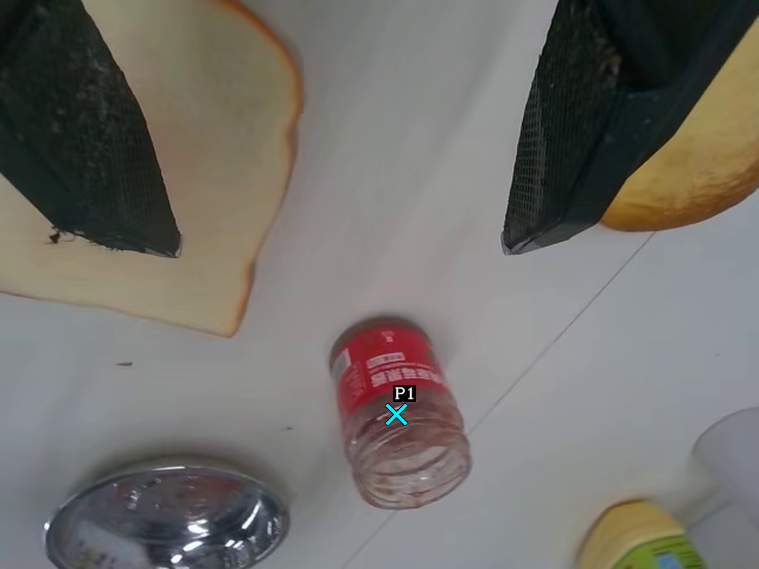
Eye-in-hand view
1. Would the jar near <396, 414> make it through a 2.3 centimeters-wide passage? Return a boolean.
False
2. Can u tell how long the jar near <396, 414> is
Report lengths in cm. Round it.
Approx. 9 centimeters.
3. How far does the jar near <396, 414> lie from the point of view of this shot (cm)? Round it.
Approx. 20 centimeters.
